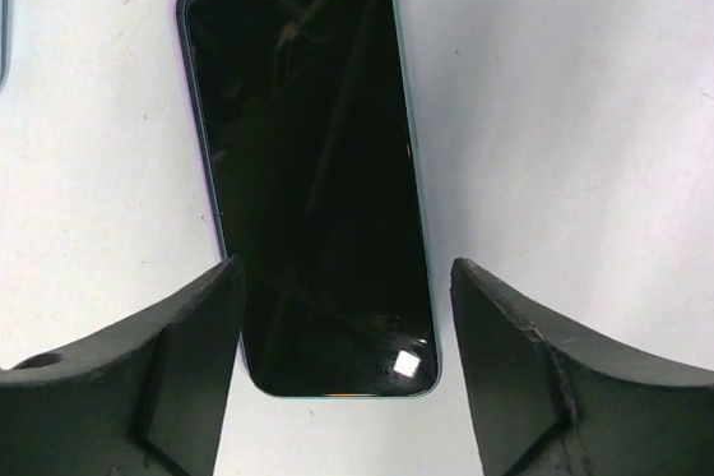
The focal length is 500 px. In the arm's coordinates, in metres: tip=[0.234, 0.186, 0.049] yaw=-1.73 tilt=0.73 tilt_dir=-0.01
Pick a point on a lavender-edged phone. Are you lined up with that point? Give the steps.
Lavender-edged phone: pixel (309, 158)
Going straight down, the gripper lands at: (358, 246)
Gap right in the picture ≈ -0.017 m
Gap up in the picture ≈ 0.032 m
Picture right, in the arm's axes = (cos(yaw), sin(yaw)) = (cos(-1.73), sin(-1.73)) = (-0.159, -0.987)
Picture up, in the arm's axes = (-sin(yaw), cos(yaw)) = (0.987, -0.159)
Move = gap right × picture right + gap up × picture up = -0.017 × (-0.159, -0.987) + 0.032 × (0.987, -0.159) = (0.034, 0.012) m
Target = tip + move = (0.234, 0.186) + (0.034, 0.012) = (0.268, 0.198) m
Distance to move = √(0.034² + 0.012²) = 0.036 m
Lined up (within 0.02 m)? 0.036 ≥ 0.02, so no
